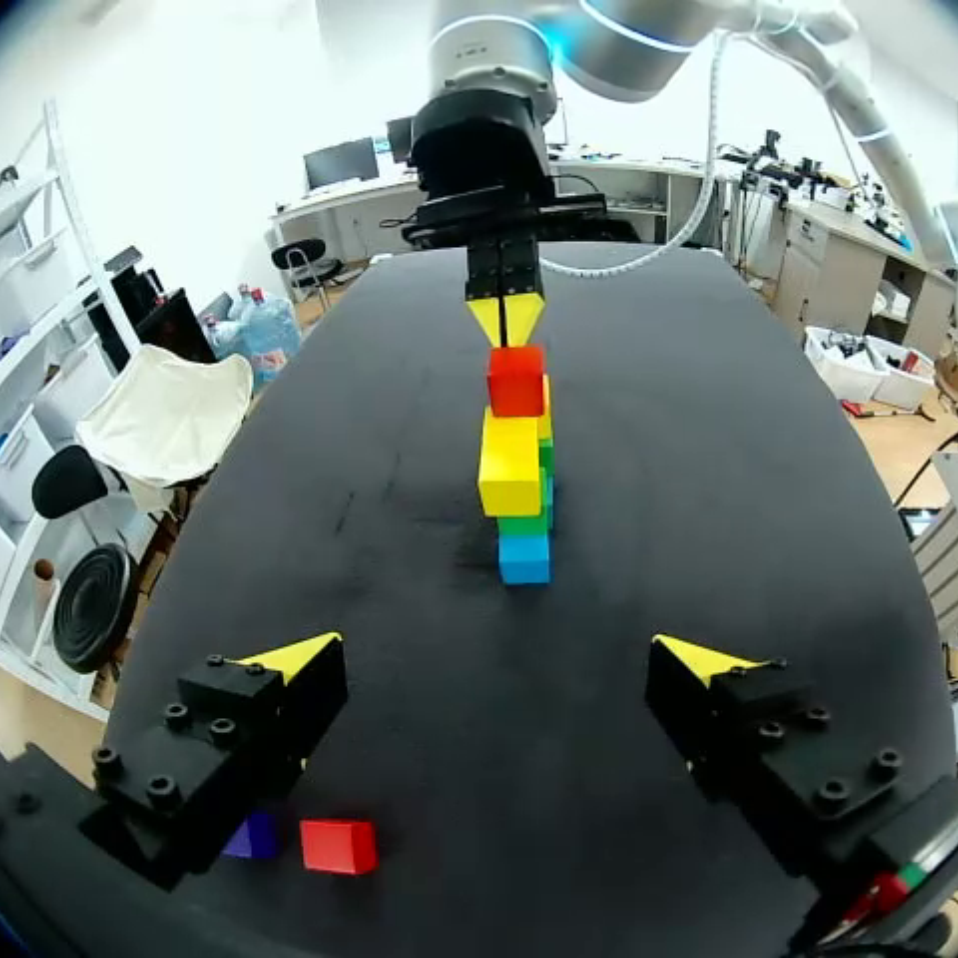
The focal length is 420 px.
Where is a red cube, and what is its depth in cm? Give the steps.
Location: (517, 368)
Endpoints: (515, 348), (515, 416)
Apparent size = 416 - 348 = 68 px
True size: about 4.0 cm
Depth = focal length * true size / apparent size = 420 * 4.0 / 68 = 24.7 cm
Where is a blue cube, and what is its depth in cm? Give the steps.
Location: (521, 553)
Endpoints: (499, 558), (549, 558)
Apparent size = 549 - 499 = 50 px
True size: about 3.0 cm
Depth = focal length * true size / apparent size = 420 * 3.0 / 50 = 25.2 cm
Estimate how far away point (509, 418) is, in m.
0.240
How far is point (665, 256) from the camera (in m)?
0.629
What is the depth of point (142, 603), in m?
1.060
